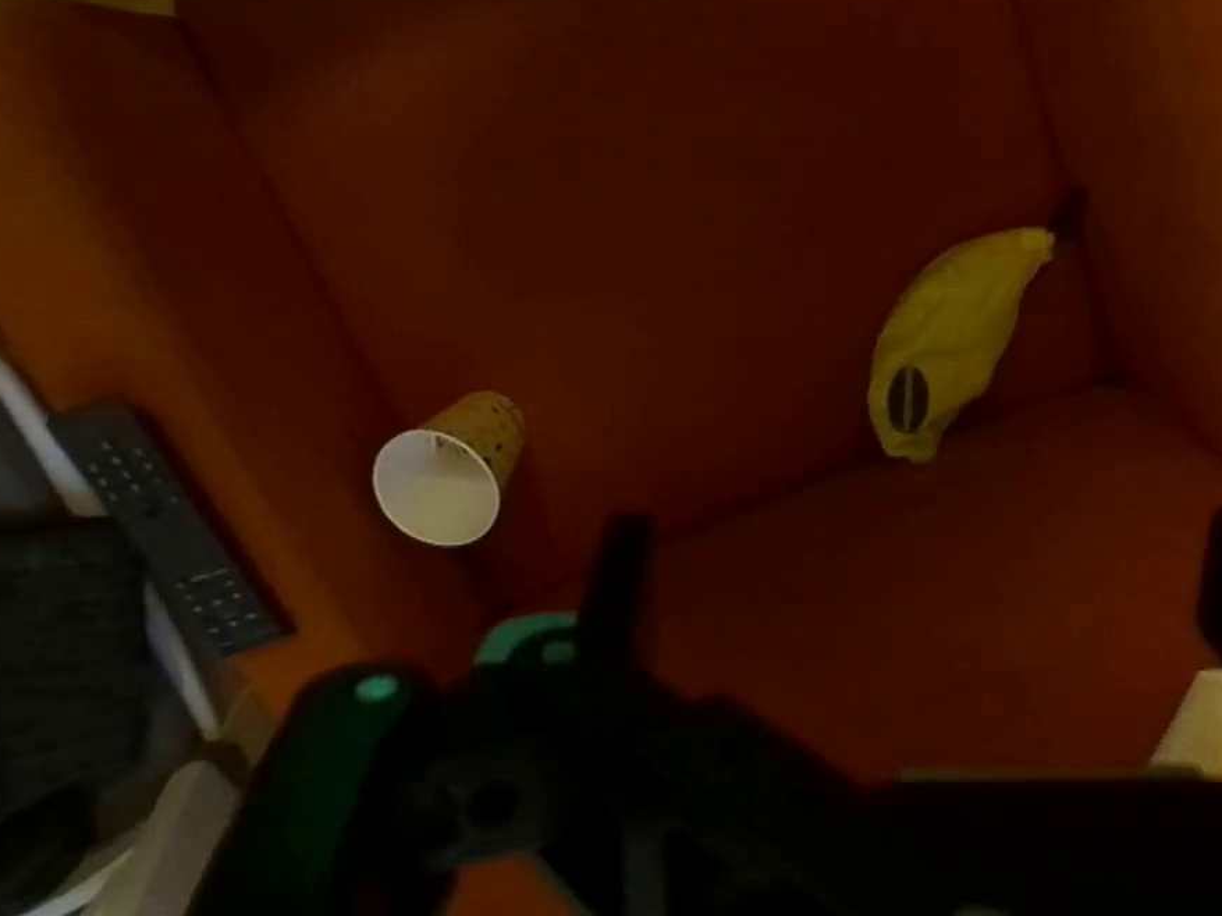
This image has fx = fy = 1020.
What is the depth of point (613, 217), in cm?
74.8
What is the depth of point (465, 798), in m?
0.11
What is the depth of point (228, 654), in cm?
62.9
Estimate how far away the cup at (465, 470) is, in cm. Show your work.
Actual span ~ 10.9 cm
Edge pixels: (387, 515), (522, 438)
Apparent span = sqrt((522 - 387)**2 + (515 - 438)**2) = 155 px
Distance from the camera = focal length * actual span / apparent span = 1020 * 10.9 / 155 = 71.7 cm
